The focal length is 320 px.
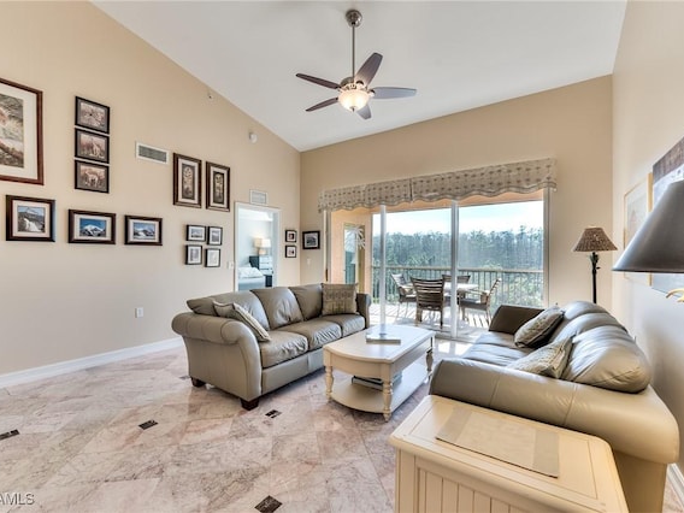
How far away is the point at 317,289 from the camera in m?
4.29

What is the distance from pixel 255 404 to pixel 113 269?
8.36 ft

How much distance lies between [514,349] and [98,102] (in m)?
5.02

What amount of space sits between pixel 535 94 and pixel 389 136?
2.03 m

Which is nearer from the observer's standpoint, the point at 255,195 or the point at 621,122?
the point at 621,122

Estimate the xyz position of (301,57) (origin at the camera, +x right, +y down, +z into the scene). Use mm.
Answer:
(-479, -2342, 3737)

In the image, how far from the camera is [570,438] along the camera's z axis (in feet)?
3.93

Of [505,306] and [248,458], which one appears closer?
[248,458]

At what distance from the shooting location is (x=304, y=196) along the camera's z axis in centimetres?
628

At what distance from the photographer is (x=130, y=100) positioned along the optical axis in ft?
12.7

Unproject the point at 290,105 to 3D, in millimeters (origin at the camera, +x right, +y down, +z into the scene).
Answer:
(-778, -2280, 4795)

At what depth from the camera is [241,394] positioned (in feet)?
8.54

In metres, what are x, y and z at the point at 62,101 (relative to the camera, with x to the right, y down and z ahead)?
(-3.00, -1.65, 3.34)

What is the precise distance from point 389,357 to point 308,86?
3.60 metres

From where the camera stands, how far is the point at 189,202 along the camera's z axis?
176 inches

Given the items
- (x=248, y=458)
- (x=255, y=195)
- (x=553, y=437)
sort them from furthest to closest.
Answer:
(x=255, y=195) > (x=248, y=458) > (x=553, y=437)

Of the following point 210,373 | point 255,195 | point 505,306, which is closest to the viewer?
point 210,373

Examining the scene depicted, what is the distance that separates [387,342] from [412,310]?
313 centimetres

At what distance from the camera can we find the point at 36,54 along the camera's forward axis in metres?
3.17

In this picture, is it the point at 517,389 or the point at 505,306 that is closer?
the point at 517,389

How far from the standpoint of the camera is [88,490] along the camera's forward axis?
5.67ft

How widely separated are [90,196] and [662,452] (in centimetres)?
488

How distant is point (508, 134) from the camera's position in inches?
167
